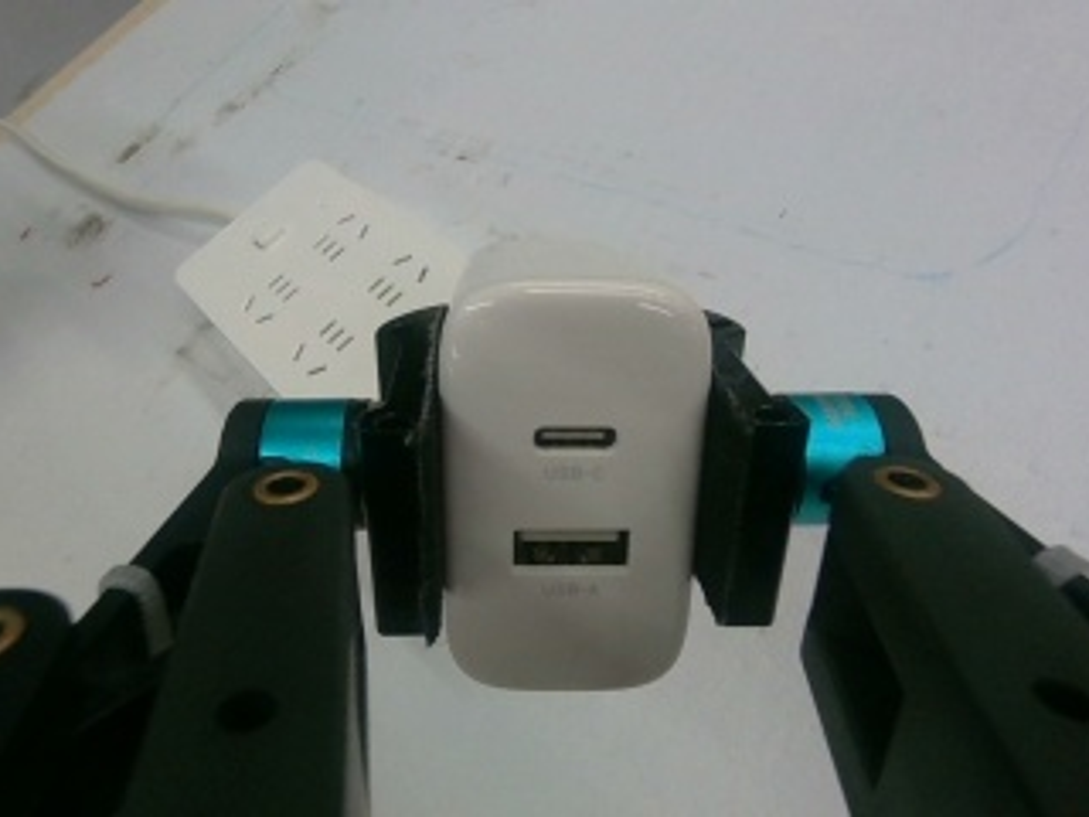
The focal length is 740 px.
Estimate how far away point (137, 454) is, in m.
0.317
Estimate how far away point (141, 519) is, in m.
0.297
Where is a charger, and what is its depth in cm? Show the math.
Pixel: (580, 481)
Edge pixels: (578, 253), (578, 689)
Apparent size = 689 - 253 = 436 px
Real size: about 6.1 cm
Distance = focal length * real size / apparent size = 740 * 6.1 / 436 = 10.4 cm
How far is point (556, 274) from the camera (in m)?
0.092
